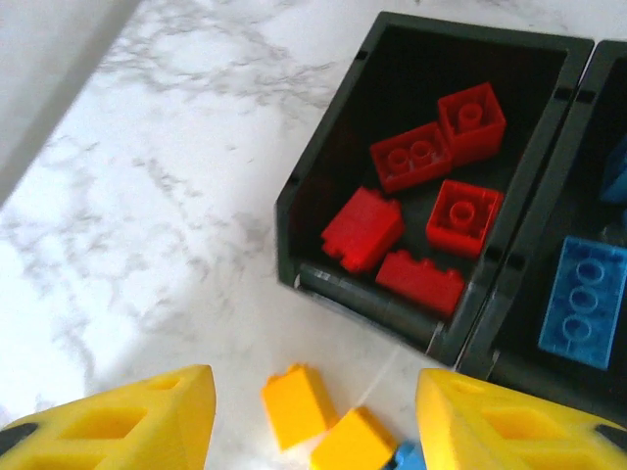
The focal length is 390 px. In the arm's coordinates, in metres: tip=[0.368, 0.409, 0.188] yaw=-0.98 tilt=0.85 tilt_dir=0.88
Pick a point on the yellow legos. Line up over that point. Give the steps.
Yellow legos: at (299, 400)
Going straight down, the gripper lands at: (401, 389)
Error right in the image ≈ -0.057 m
Error up in the image ≈ -0.006 m
Image right, in the arm's axes = (cos(yaw), sin(yaw)) = (cos(-0.98), sin(-0.98)) = (0.557, -0.830)
Image up, in the arm's axes = (-sin(yaw), cos(yaw)) = (0.830, 0.557)
Move = error right · image right + error up · image up = -0.057 · (0.557, -0.830) + (-0.006) · (0.830, 0.557) = (-0.037, 0.044) m
Target = tip + move = (0.368, 0.409) + (-0.037, 0.044) = (0.331, 0.453) m
Distance to move = √((-0.037)² + 0.044²) = 0.057 m
Already lined up (within 0.02 m)? 0.057 ≥ 0.02, so no
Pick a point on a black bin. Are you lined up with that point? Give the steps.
Black bin: at (315, 166)
Going straight down, the gripper lands at: (401, 389)
Error right in the image ≈ -0.030 m
Error up in the image ≈ 0.122 m
Image right, in the arm's axes = (cos(yaw), sin(yaw)) = (cos(-0.98), sin(-0.98)) = (0.557, -0.830)
Image up, in the arm's axes = (-sin(yaw), cos(yaw)) = (0.830, 0.557)
Move = error right · image right + error up · image up = -0.030 · (0.557, -0.830) + 0.122 · (0.830, 0.557) = (0.085, 0.093) m
Target = tip + move = (0.368, 0.409) + (0.085, 0.093) = (0.453, 0.502) m
Distance to move = √(0.085² + 0.093²) = 0.126 m
Lined up (within 0.02 m)? 0.126 ≥ 0.02, so no
